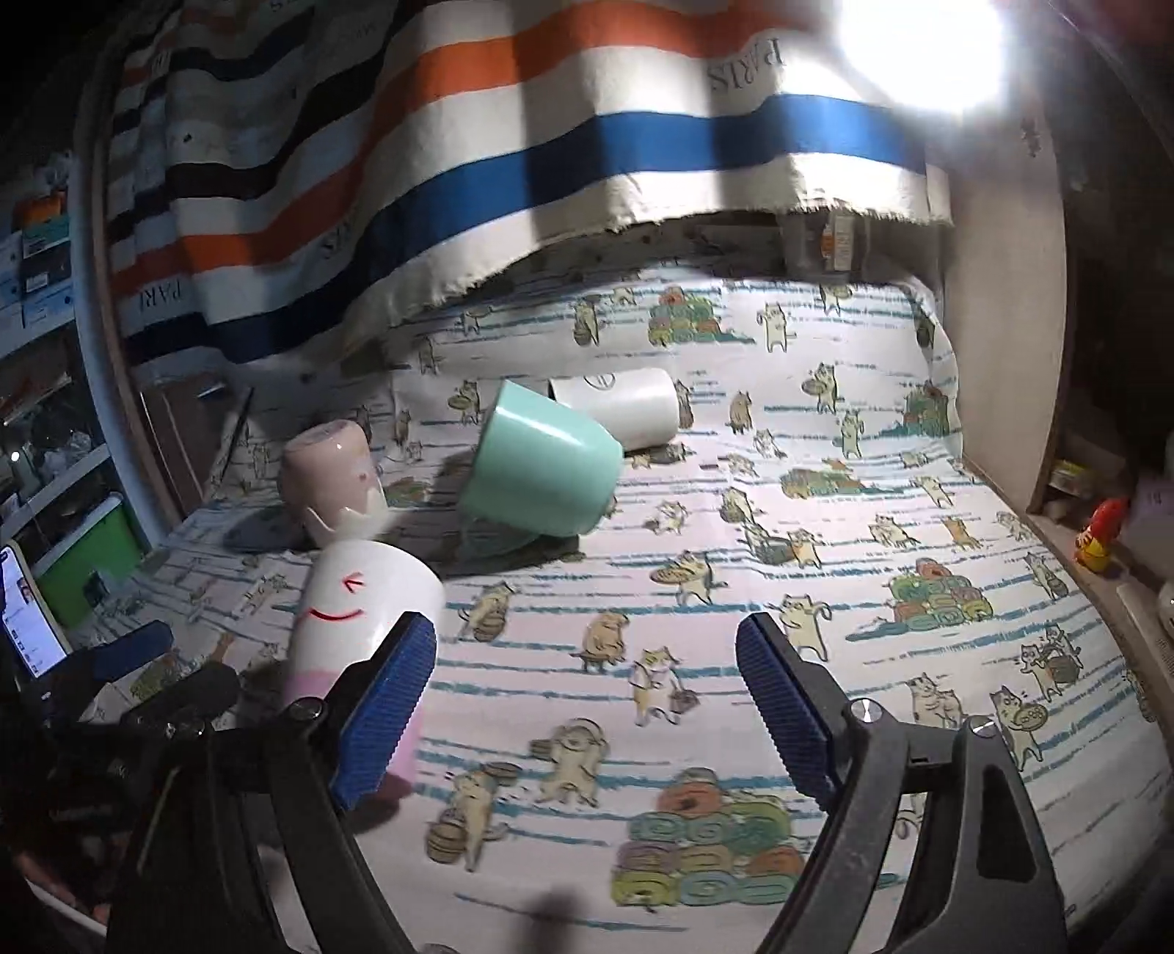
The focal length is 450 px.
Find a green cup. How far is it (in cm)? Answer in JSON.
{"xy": [548, 465], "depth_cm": 25.9}
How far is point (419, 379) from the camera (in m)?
0.503
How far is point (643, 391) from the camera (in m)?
0.394
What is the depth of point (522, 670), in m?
0.220
